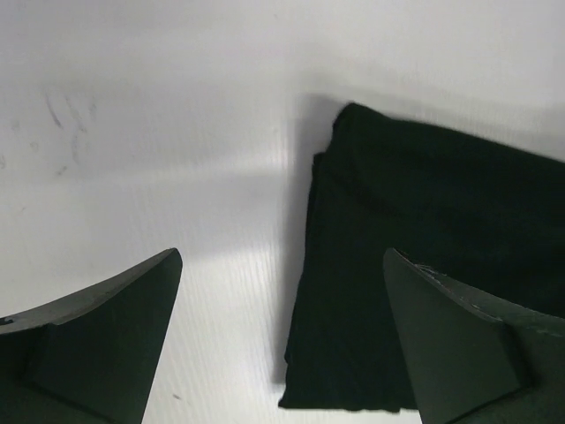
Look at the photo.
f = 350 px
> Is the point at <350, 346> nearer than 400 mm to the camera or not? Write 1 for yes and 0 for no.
1
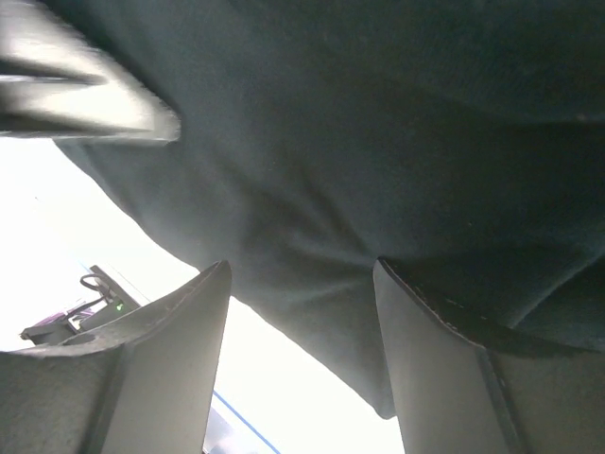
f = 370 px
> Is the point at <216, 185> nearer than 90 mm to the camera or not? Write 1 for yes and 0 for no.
0
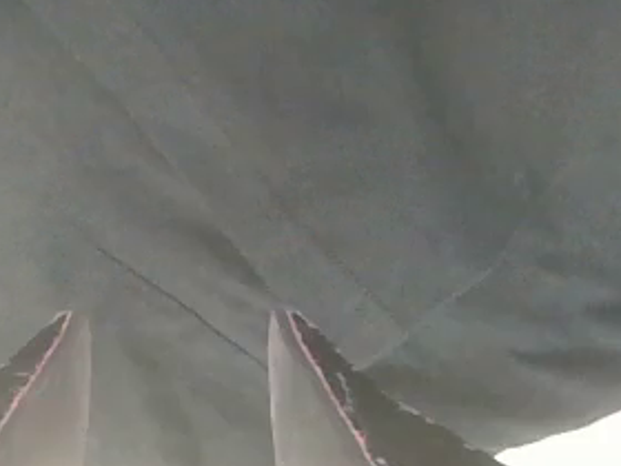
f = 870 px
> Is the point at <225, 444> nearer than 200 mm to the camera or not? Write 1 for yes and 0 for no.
0
